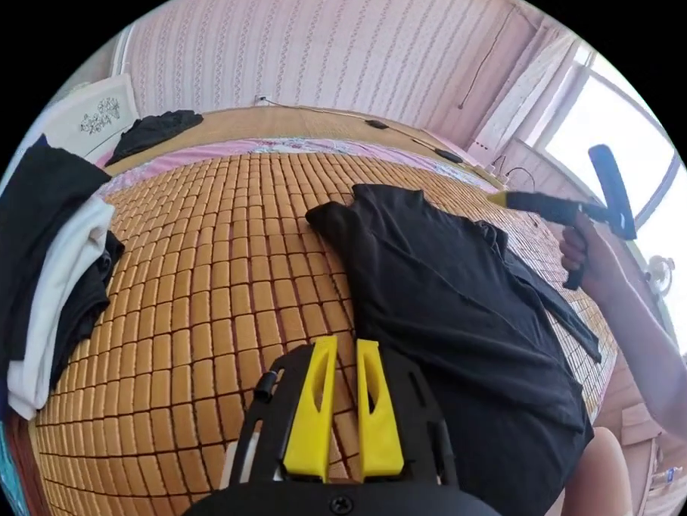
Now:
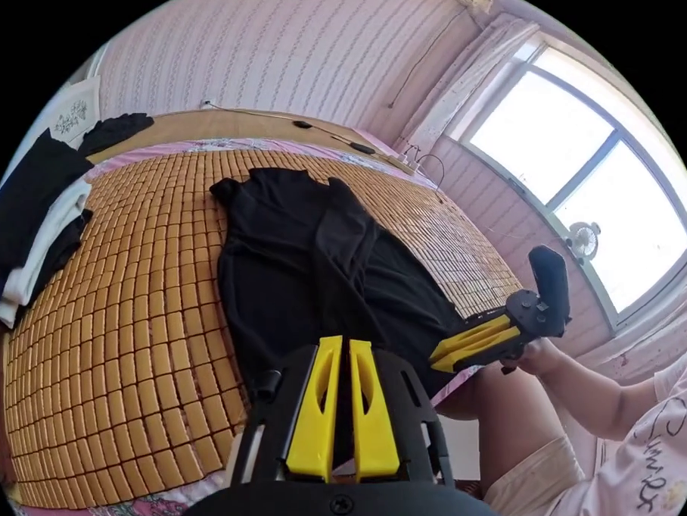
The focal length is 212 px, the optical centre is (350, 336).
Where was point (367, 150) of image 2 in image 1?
[453, 158]
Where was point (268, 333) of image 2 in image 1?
hidden
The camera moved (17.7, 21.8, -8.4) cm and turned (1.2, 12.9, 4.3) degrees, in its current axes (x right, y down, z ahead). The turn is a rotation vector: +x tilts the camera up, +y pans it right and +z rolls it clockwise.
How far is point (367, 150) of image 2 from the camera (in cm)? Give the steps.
Match in image 1: (453, 158)
Lens distortion: too large to triangulate
Depth by eye: about 107.0 cm
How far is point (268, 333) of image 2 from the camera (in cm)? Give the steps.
Match in image 1: hidden, so can't triangulate
Depth by eye: about 31.1 cm
